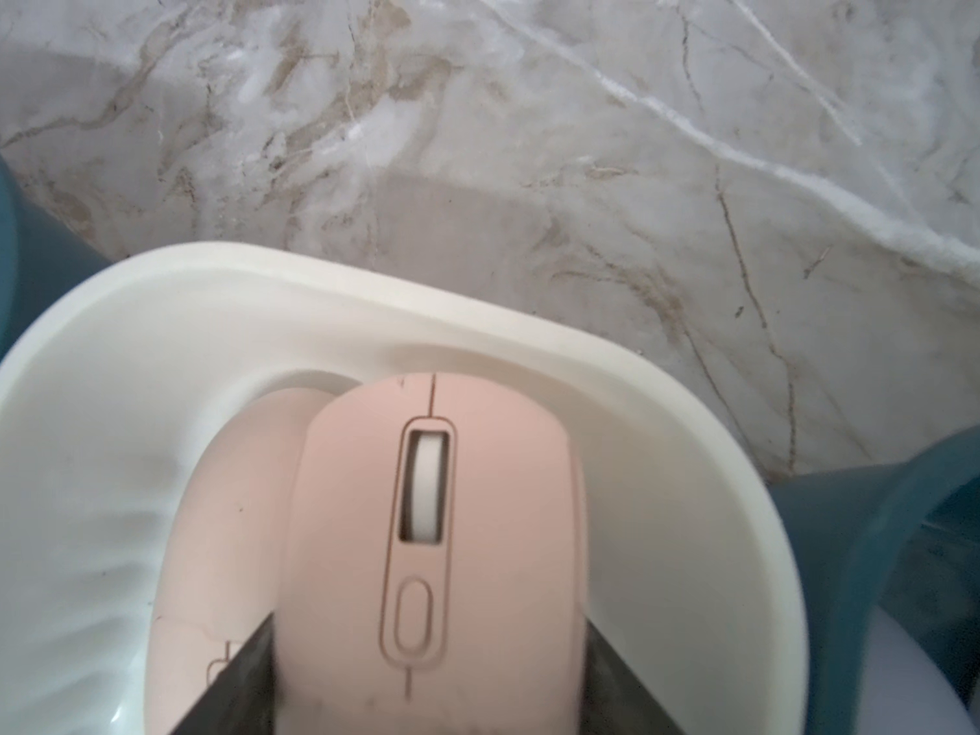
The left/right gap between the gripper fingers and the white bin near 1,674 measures 99 mm to the left.
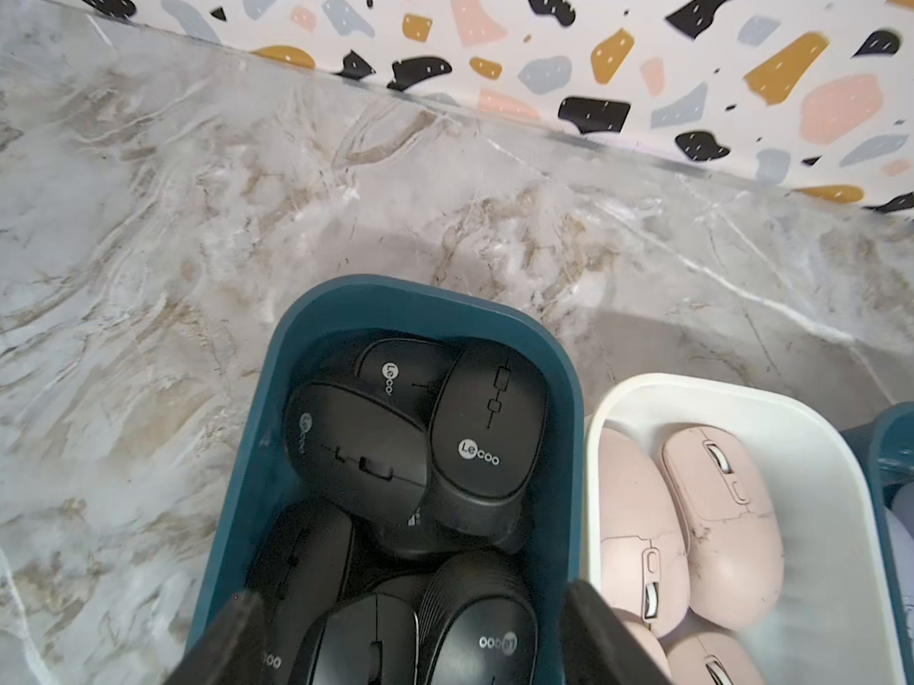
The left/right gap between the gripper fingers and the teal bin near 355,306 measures 26 mm to the left.
